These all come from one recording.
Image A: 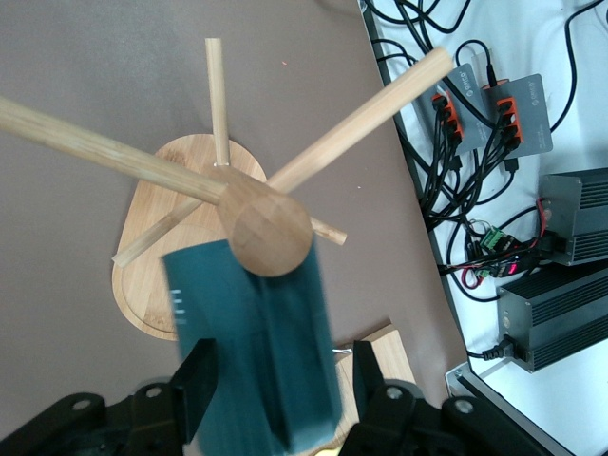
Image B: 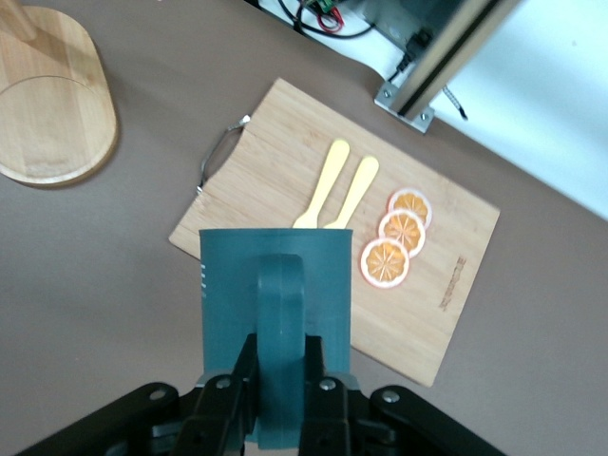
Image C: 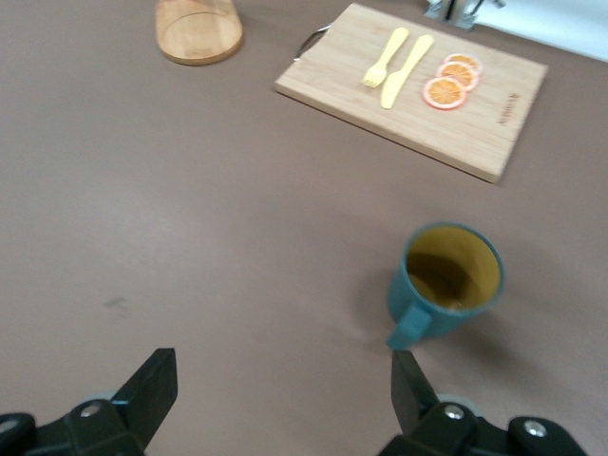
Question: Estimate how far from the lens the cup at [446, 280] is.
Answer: 38.5 centimeters.

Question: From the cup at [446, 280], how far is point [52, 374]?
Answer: 40.2 centimeters.

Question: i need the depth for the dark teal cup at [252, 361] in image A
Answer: 14.8 centimeters.

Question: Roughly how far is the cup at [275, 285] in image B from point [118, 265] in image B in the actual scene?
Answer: 31.6 centimeters.

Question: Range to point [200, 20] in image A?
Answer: 34.2 centimeters.

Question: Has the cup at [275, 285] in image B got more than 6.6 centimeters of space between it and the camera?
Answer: Yes.

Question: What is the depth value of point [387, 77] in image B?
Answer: 51.4 centimeters.

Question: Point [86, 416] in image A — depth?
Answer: 10.0 centimeters.

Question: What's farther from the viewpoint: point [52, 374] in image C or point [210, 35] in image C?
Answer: Point [210, 35] in image C.

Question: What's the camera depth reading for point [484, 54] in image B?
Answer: 56.0 centimeters.

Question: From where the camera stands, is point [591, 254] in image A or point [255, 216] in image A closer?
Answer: Point [255, 216] in image A.

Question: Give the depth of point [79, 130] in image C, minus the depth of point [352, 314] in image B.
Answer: 10.0 centimeters.

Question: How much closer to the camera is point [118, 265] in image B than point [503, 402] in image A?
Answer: 9.2 centimeters.

